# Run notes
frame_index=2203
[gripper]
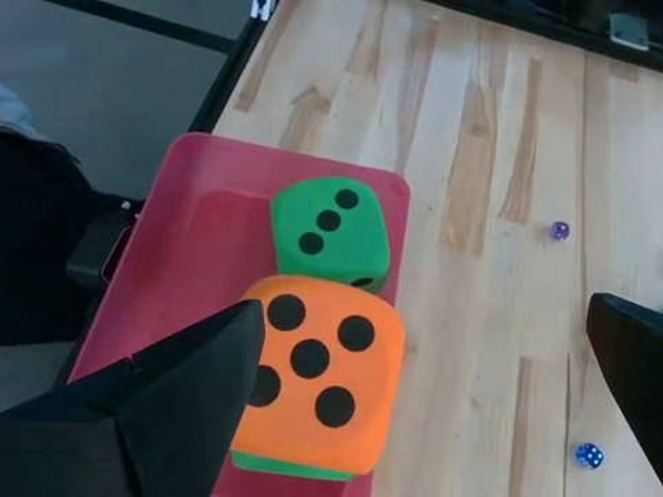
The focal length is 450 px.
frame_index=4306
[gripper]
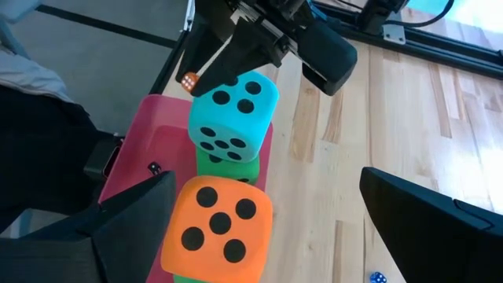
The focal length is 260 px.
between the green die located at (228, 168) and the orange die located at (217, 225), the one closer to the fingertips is the orange die.
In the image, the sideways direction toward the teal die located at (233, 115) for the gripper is left.
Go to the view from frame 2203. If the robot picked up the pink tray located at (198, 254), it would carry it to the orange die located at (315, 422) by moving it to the right in the frame.
